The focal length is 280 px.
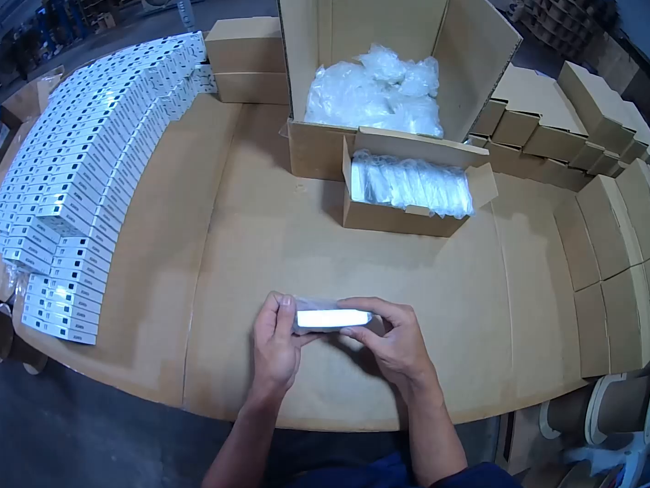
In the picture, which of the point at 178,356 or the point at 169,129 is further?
the point at 169,129

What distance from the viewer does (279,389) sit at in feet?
1.021

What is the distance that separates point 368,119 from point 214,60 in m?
0.362

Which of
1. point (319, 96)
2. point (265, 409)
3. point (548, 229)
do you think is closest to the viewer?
point (265, 409)

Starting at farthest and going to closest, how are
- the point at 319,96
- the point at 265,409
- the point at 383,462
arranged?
the point at 319,96, the point at 383,462, the point at 265,409

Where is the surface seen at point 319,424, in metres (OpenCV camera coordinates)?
(-0.005, 0.282, 0.377)

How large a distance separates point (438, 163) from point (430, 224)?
4.58 inches

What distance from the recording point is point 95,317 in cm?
39.4

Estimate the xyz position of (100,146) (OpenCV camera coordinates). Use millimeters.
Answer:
(-419, -183, 384)

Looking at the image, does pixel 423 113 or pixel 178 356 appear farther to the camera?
pixel 423 113

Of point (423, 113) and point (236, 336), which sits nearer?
point (236, 336)

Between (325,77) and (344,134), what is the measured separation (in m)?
0.184

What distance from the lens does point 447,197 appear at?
0.437m

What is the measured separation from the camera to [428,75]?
0.488m

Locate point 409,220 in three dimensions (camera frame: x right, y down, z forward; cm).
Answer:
(15.6, -4.2, 50.5)

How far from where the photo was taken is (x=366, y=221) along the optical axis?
504mm

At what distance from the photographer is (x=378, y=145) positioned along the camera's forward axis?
16.58 inches

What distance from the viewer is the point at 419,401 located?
0.331 meters

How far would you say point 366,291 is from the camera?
0.469 m

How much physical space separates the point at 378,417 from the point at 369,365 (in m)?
0.092

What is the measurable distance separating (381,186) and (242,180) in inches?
10.89

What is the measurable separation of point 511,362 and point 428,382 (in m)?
0.252

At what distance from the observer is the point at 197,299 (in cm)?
44.9
